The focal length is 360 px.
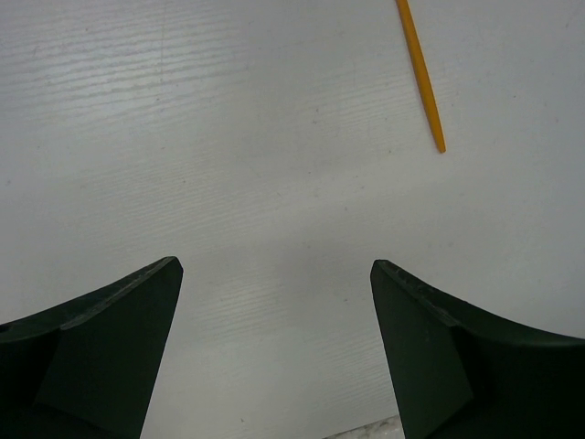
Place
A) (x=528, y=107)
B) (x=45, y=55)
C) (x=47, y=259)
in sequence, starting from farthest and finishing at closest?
(x=528, y=107)
(x=47, y=259)
(x=45, y=55)

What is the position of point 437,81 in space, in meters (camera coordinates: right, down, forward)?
(0.108, -0.104, 0.258)

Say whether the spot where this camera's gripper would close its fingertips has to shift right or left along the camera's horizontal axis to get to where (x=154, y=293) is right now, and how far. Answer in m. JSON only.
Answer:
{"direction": "left", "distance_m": 0.041}

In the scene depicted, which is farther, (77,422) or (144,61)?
(144,61)

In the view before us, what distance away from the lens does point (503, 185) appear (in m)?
0.28

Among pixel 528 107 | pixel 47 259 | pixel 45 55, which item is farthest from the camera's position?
pixel 528 107

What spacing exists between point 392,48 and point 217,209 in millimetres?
168

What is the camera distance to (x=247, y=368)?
0.926 feet

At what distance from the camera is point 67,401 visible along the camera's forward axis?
75 millimetres

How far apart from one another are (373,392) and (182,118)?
26.7 cm

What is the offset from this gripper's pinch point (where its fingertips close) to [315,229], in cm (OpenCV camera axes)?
(2.6, -1.4, 11.8)

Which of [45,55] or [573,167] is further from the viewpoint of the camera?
[573,167]

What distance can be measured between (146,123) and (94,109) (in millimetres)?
33

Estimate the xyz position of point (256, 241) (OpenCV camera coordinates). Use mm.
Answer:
(-24, 12, 263)

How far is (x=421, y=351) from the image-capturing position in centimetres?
9.5

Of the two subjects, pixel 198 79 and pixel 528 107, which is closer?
pixel 198 79

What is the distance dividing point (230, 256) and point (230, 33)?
0.15m

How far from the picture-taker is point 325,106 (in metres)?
0.25

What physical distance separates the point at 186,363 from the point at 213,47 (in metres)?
0.23

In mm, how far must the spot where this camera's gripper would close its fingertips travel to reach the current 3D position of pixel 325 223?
124

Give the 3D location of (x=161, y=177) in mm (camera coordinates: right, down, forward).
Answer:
(-87, -32, 245)

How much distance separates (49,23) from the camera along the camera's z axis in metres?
0.22

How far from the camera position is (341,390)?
0.30 m

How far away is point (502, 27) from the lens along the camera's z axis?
0.844 ft

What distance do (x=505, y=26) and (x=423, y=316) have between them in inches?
10.42

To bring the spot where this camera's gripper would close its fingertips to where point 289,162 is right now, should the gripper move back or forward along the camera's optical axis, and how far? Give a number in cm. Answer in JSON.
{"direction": "forward", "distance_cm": 10.5}

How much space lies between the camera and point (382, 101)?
25.6cm
